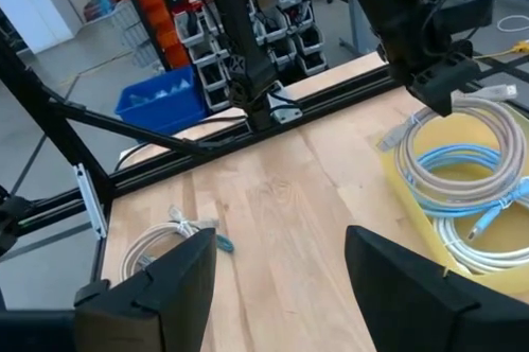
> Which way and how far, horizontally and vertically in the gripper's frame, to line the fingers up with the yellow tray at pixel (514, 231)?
Go 31.7 centimeters right and 14.7 centimeters down.
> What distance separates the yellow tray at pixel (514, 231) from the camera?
Its depth is about 41.6 centimeters.
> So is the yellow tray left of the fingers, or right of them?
The answer is right.
